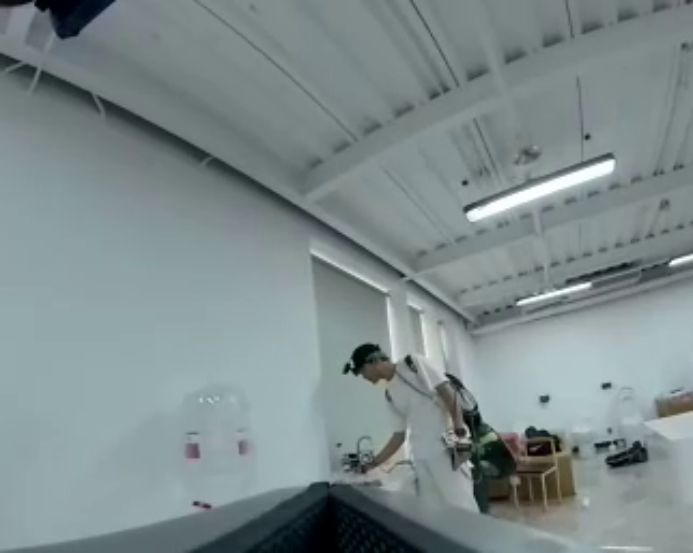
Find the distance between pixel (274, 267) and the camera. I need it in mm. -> From the viewpoint of this photo, pixel (274, 267) is 2259 mm away.
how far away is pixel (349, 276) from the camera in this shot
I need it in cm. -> The estimated depth of pixel (349, 276) from the camera is 352.9 cm.
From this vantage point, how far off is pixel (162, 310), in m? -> Pixel (162, 310) appears at a camera distance of 1.433 m.
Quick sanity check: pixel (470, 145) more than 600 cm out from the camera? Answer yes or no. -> no
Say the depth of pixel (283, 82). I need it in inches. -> The z-distance from the camera to pixel (283, 82) is 73.0 in.
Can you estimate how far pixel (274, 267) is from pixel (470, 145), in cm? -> The 3D distance between pixel (470, 145) and pixel (274, 267) comes to 176.9 cm.
